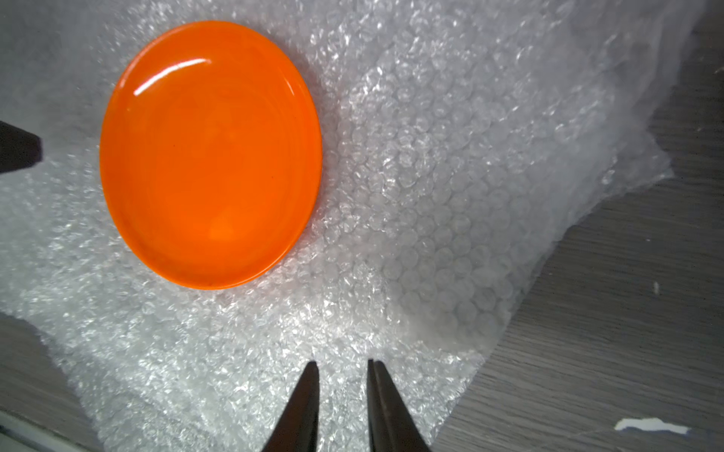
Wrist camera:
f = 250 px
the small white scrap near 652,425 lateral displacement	158 mm right.
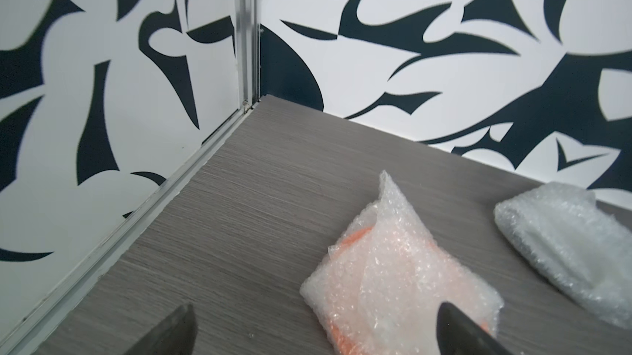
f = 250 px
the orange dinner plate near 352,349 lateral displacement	35 mm right.
